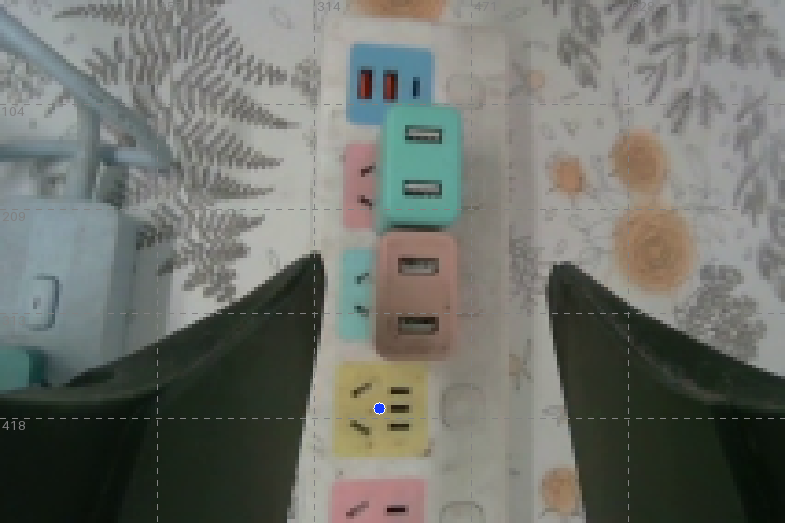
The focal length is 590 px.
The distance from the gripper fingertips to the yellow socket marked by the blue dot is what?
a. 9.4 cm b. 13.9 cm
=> a. 9.4 cm
